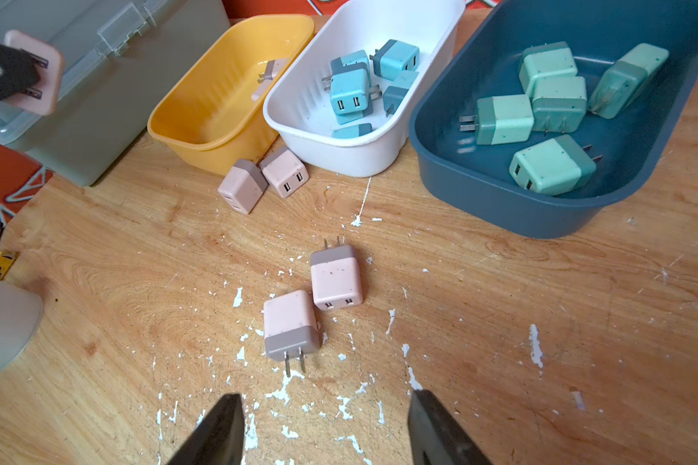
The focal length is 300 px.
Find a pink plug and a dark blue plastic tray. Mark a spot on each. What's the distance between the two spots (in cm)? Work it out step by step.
Pink plug: pixel (336, 276), depth ≈ 25.3 cm
Dark blue plastic tray: pixel (604, 19), depth ≈ 28.5 cm
Difference across the image ≈ 34.8 cm
Depth difference = 28.5 - 25.3 = 3.2 cm
Total distance = √(difference across the image² + depth difference²) = √(34.8² + 3.2²) = 34.9 cm
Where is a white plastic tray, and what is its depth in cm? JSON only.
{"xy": [414, 17], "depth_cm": 39.7}
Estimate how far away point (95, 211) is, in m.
0.437
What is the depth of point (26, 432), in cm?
29.1
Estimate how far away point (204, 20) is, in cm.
54.3
